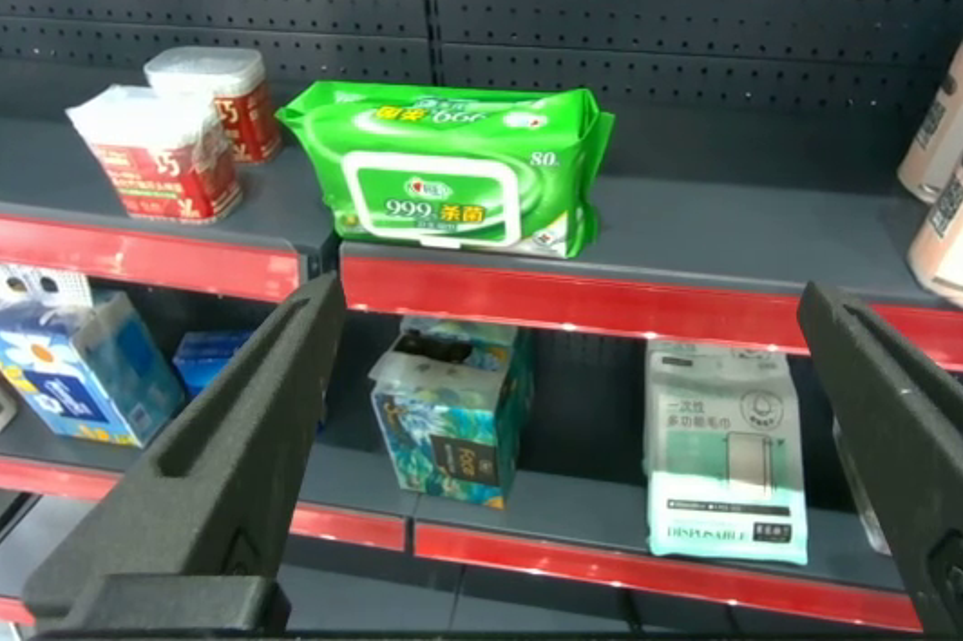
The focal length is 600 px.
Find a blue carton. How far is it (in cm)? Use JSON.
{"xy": [71, 361], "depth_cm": 63.4}
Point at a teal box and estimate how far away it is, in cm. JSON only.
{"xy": [451, 415], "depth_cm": 58.3}
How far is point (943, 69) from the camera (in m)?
0.556
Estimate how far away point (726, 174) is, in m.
0.513
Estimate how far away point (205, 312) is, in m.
0.784
